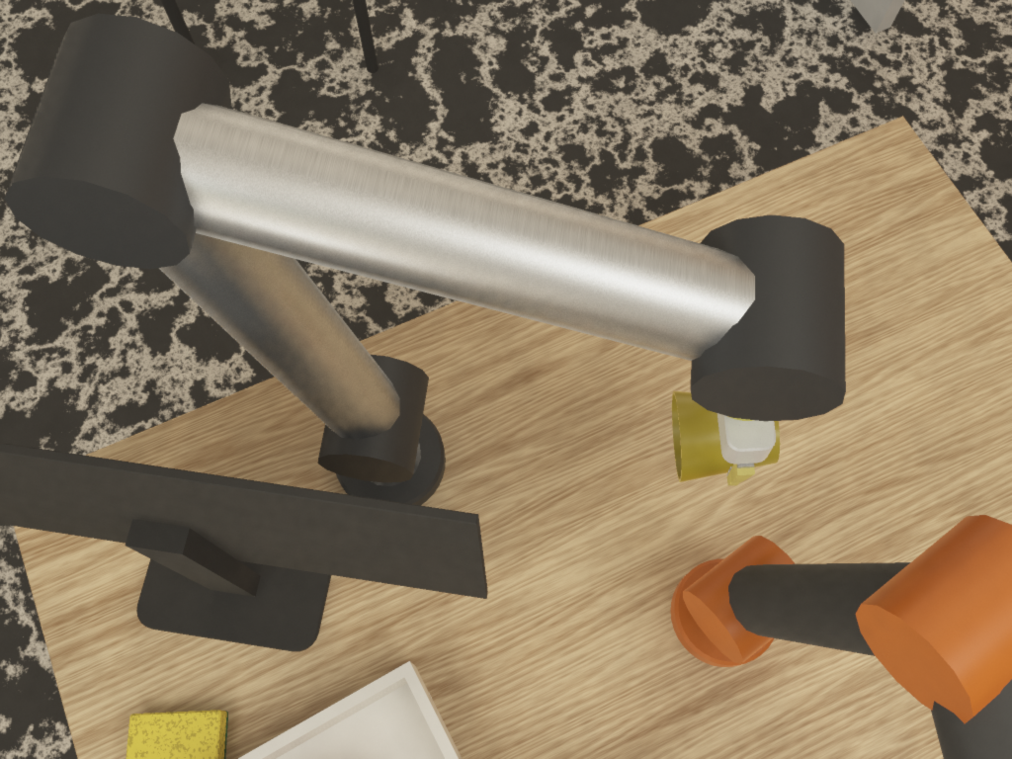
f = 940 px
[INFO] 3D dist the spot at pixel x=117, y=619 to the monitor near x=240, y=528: 38.7 cm
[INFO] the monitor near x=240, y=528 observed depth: 84.0 cm
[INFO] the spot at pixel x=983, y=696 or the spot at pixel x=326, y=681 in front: the spot at pixel x=983, y=696
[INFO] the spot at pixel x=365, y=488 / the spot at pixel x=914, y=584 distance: 69.0 cm
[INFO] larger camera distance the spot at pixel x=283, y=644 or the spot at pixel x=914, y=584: the spot at pixel x=283, y=644
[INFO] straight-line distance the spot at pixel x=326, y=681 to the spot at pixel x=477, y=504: 27.3 cm
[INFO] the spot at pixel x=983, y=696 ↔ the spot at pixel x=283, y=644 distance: 77.0 cm
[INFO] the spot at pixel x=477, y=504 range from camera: 116.6 cm
